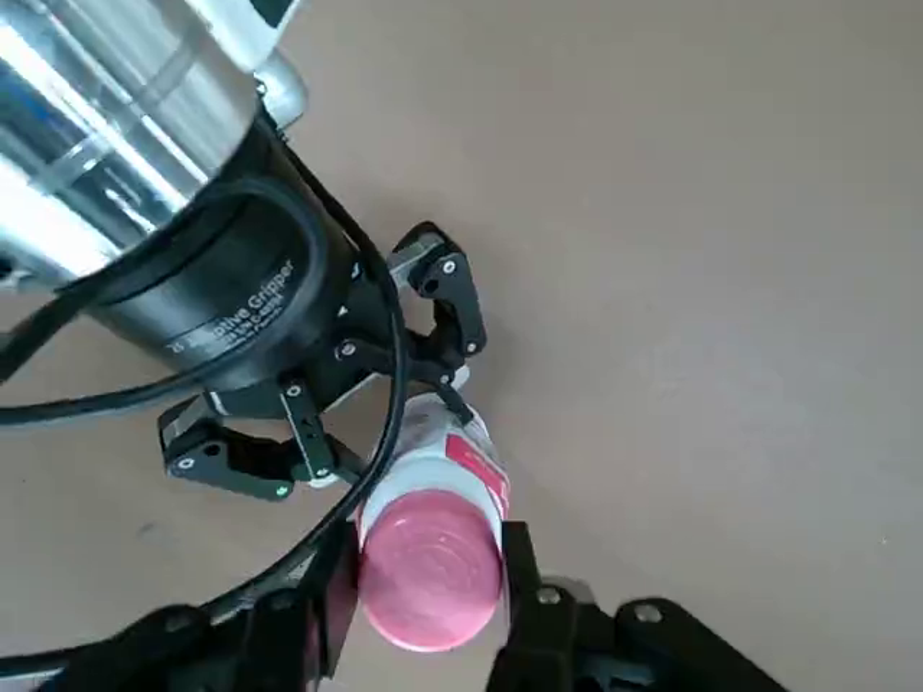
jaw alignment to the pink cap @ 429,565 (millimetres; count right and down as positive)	[-1, +2]
